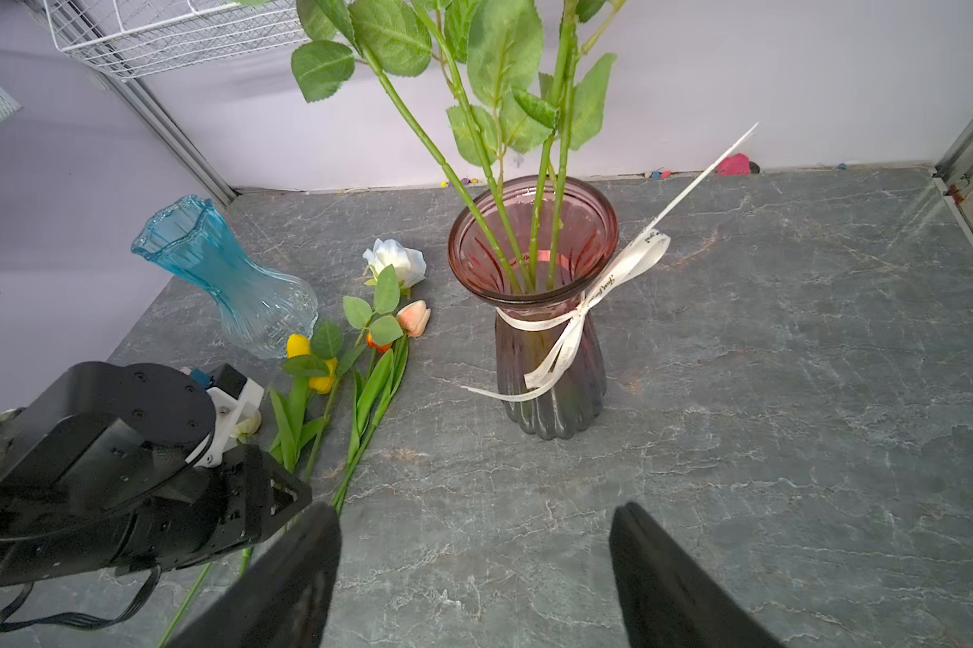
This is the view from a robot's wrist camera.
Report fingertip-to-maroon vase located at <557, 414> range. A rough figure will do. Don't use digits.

Twenty-three centimetres.

